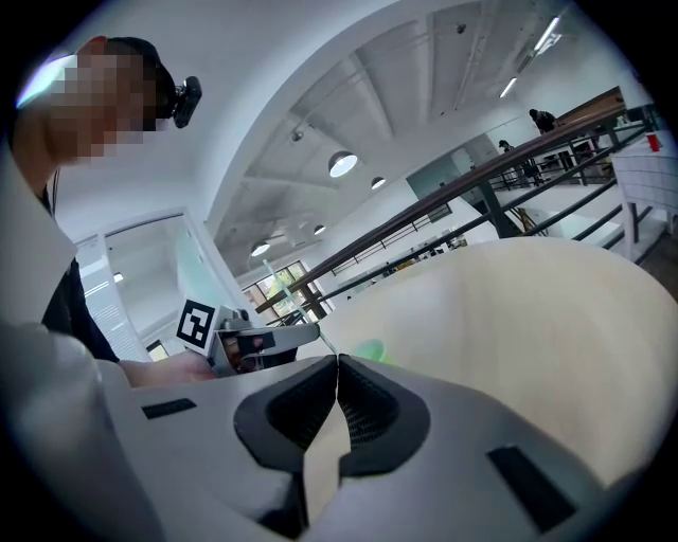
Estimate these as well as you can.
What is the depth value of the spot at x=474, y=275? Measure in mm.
348 millimetres.
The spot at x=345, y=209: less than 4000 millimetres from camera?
No.
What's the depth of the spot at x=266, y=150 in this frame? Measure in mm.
2544 millimetres.
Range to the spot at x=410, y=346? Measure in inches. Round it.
11 inches.
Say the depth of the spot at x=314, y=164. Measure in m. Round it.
3.84 metres.
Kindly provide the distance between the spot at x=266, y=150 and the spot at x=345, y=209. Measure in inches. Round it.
170 inches.
